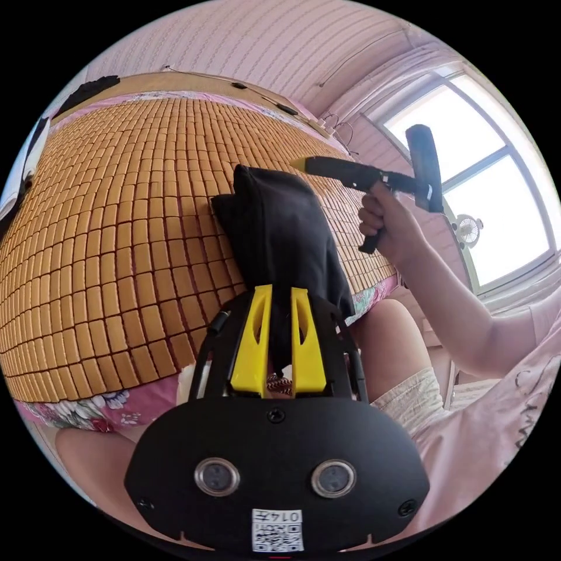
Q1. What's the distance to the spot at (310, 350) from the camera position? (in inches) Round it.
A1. It's 3in away.

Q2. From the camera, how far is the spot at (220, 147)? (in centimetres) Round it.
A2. Roughly 27cm from the viewpoint.

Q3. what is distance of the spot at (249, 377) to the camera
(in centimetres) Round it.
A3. It's roughly 6cm from the lens.

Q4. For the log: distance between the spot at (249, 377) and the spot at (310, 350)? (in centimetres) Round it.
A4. roughly 3cm

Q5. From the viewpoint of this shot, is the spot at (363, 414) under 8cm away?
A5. Yes

